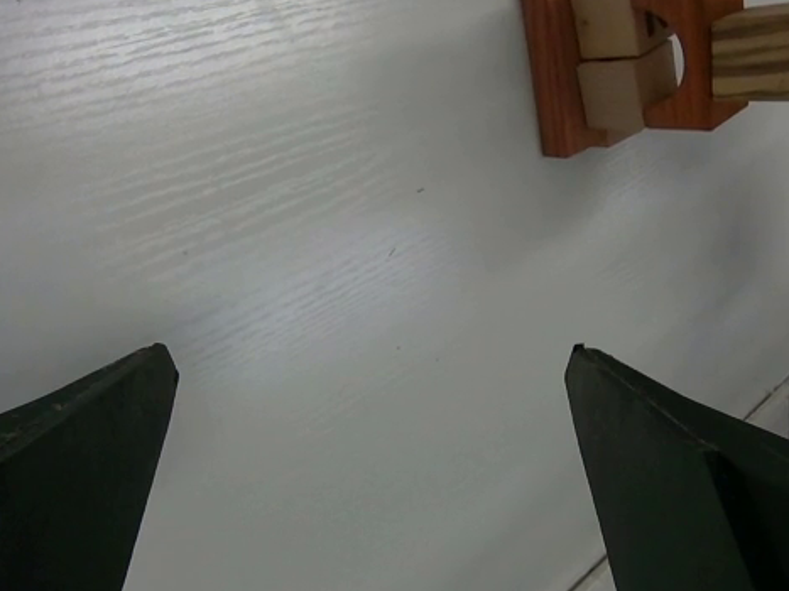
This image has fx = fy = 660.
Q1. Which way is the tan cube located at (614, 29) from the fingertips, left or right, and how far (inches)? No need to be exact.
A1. 4in to the right, more or less.

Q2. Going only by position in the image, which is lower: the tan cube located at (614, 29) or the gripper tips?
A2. The gripper tips are lower in the image.

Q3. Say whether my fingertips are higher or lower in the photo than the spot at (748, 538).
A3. In the photo, the fingertips appear higher than the spot at (748, 538).

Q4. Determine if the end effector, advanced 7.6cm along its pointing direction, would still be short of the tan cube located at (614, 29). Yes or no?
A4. yes

